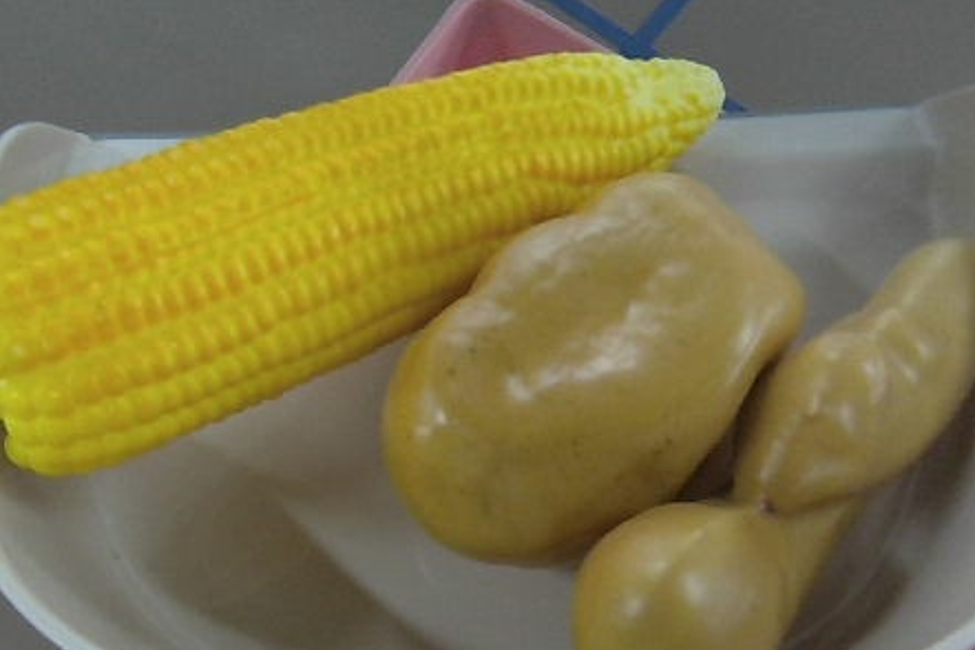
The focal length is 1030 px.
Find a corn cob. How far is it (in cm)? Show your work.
Location: (138, 299)
Opposite edges: (203, 138), (293, 383)
Size in the image = √((293 - 203)² + (383 - 138)²) = 261 px
True size ≈ 4.8 cm
Depth = focal length × true size / size in the image = 1030 × 4.8 / 261 = 18.9 cm
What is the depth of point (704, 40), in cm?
48.4
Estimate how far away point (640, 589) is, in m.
0.17
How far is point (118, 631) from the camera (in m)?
0.18
